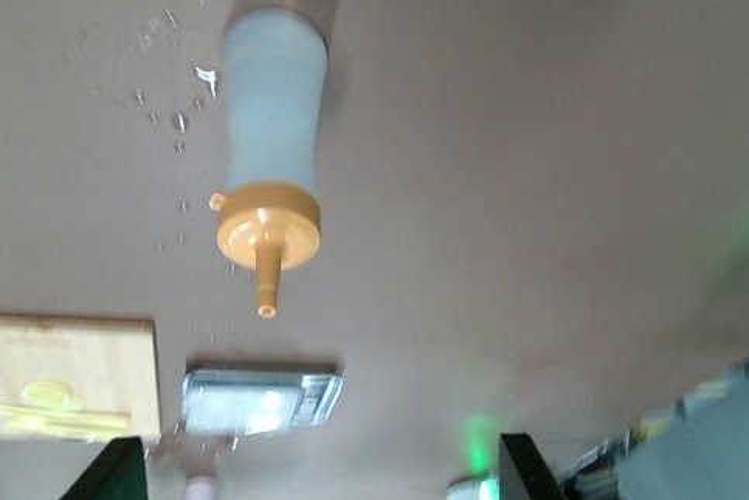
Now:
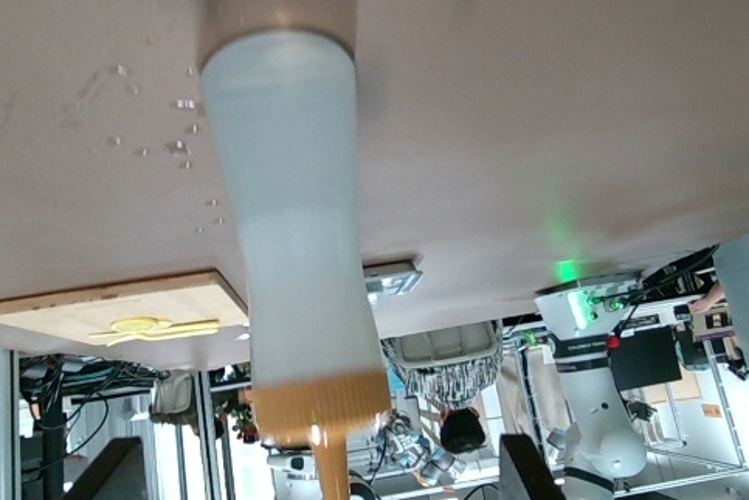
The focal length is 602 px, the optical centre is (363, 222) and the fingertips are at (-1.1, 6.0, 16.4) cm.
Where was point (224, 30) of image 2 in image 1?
[250, 1]
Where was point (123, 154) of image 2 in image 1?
[137, 115]
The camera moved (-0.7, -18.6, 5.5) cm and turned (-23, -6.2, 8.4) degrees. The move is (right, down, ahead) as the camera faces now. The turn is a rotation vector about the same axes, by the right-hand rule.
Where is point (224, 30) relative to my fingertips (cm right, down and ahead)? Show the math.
Same point in image 1: (250, 1)
Lens distortion: small
Without the rotation = (250, 1) rotated by (23, 6.2, -8.4) degrees = (236, -310)
Disparity in y = -310 - 30 = -340 px
Pixels from centre = -310 - 222 = -532 px
Depth = (focal length * move down - pixels from centre * move ahead) / disparity = (602 * (-18.6) - (-532) * 5.5) / (-340) = (-11197.2 - (-2926)) / (-340) = -8271.2 / (-340) = 24.3 cm
Right of the camera = (x - centre x) * depth / focal length = (224 - 363) * 24.3 / 602 = -5.6 cm
Down from the camera = (y - centre y) * depth / focal length = (30 - 222) * 24.3 / 602 = -7.8 cm
From the fingertips = (right, down, depth) - fingertips = (-5.6, -7.8, 24.3) - (-1.1, 6.0, 16.4) = (-4.5, -13.8, 7.9) cm
If I closed now, would that point be between the fingertips? no
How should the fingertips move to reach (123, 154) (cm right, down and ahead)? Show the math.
Same point in image 1: (137, 115)
Lens distortion: small
Without the rotation = (137, 115) rotated by (23, 6.2, -8.4) degrees = (147, -122)
Disparity in y = -122 - 154 = -276 px
Pixels from centre = -122 - 222 = -344 px
Depth = (focal length * move down - pixels from centre * move ahead) / disparity = (602 * (-18.6) - (-344) * 5.5) / (-276) = (-11197.2 - (-1892)) / (-276) = -9305.2 / (-276) = 33.7 cm
Right of the camera = (x - centre x) * depth / focal length = (123 - 363) * 33.7 / 602 = -13.4 cm
Down from the camera = (y - centre y) * depth / focal length = (154 - 222) * 33.7 / 602 = -3.8 cm
From the fingertips = (right, down, depth) - fingertips = (-13.4, -3.8, 33.7) - (-1.1, 6.0, 16.4) = (-12.3, -9.8, 17.3) cm
If I closed now, would that point be between the fingertips? no
